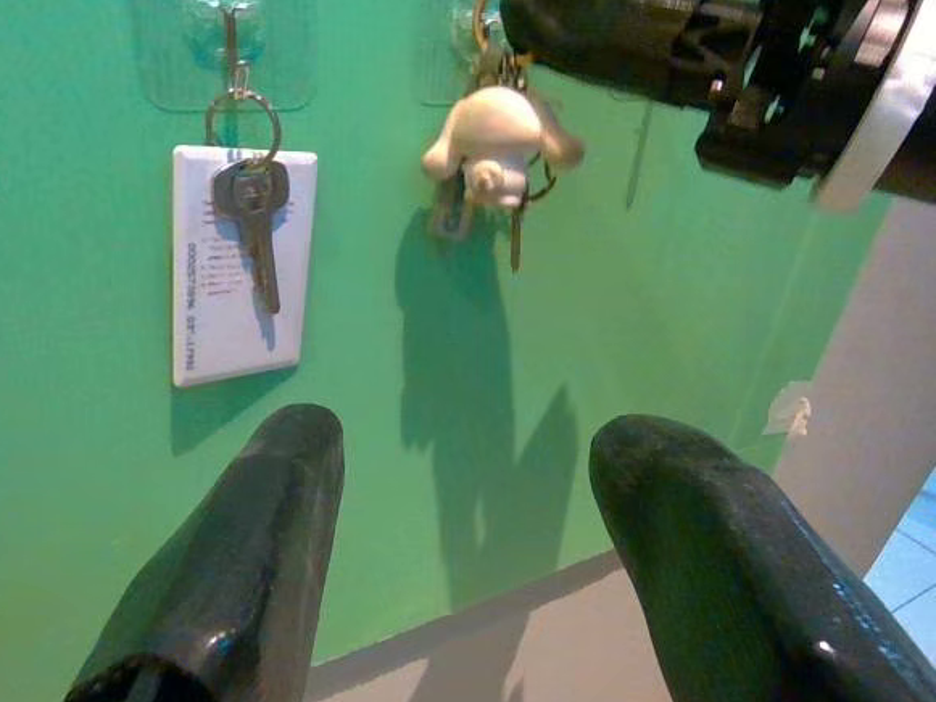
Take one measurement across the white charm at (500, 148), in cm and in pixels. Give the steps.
True size ≈ 3.5 cm
Opposite edges: (465, 181), (547, 106)
Size in the image = √((547 - 465)² + (181 - 106)²) = 111 px
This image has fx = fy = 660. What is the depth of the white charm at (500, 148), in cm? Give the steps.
Distance = focal length × true size / size in the image = 660 × 3.5 / 111 = 20.8 cm
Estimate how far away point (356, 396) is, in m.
0.282
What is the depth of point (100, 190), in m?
0.195
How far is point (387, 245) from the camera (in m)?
0.253
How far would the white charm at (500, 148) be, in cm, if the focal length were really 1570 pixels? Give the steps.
Distance = focal length × true size / size in the image = 1570 × 3.5 / 111 = 49.5 cm
